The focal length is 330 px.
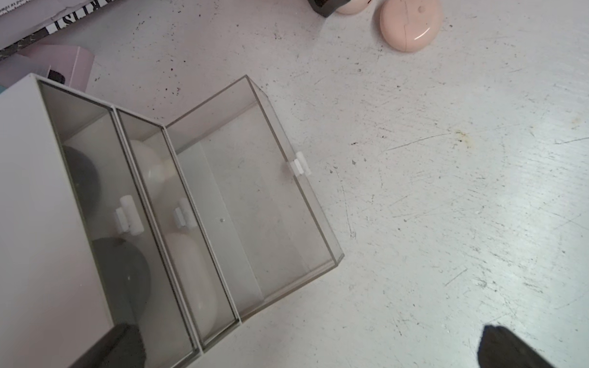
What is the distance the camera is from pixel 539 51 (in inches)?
9.22

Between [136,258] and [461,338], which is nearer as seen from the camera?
[136,258]

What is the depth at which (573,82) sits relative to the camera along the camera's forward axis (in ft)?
0.743

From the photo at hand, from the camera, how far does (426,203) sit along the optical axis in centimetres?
25.0

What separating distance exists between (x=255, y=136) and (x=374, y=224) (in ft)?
0.414

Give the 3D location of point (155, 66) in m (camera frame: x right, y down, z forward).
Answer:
(-0.135, -0.109, 0.328)

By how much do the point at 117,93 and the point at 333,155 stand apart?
0.226 m

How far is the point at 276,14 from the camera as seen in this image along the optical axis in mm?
297

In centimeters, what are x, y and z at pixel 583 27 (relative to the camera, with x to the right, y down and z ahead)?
(22.6, -11.5, 22.6)

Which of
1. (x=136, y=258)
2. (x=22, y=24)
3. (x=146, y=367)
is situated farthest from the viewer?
(x=22, y=24)

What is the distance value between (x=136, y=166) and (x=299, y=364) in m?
0.186

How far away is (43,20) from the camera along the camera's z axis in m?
0.318

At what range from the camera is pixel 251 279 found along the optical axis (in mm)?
284

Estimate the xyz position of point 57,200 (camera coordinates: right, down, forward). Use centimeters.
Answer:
(-10.8, 0.6, 16.2)

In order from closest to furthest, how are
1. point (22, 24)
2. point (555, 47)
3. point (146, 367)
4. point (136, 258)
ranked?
point (146, 367) → point (136, 258) → point (555, 47) → point (22, 24)

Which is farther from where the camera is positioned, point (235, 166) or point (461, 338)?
point (235, 166)

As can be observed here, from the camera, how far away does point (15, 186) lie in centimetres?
16.9

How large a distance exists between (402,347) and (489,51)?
0.229 metres

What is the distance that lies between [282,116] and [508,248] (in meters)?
0.206

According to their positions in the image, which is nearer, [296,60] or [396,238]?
[396,238]

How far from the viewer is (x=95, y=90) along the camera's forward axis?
0.343m

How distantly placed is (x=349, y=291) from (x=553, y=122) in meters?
0.200

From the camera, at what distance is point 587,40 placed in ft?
0.739
